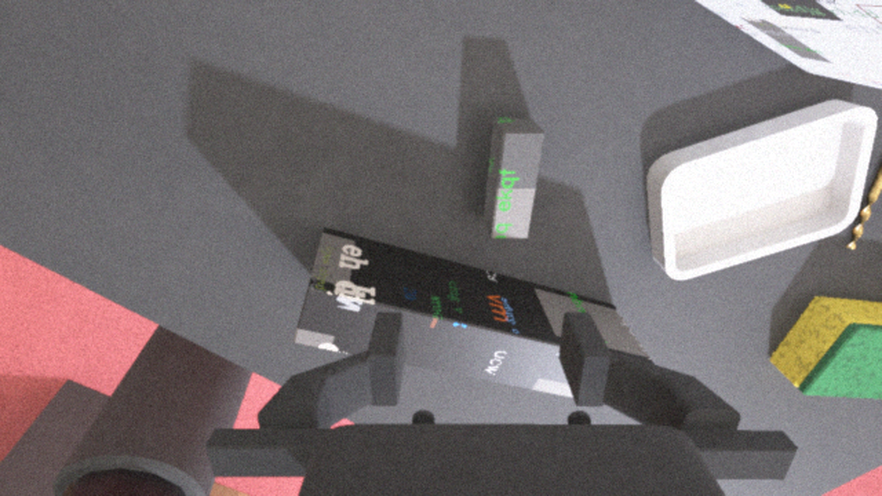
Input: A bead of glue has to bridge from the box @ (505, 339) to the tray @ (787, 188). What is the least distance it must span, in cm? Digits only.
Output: 3.4
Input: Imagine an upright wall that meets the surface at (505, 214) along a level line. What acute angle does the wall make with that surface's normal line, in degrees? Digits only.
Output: 0
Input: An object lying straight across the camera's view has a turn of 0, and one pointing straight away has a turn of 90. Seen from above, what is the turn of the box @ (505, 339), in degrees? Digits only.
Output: 21
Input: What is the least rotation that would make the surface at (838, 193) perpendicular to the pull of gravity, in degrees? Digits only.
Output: 89
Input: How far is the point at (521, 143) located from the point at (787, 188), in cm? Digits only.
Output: 15.5
